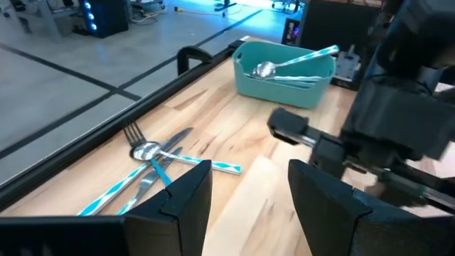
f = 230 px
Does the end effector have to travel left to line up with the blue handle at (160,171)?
yes
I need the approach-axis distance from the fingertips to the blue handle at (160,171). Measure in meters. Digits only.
0.192
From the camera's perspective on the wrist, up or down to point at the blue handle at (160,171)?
down
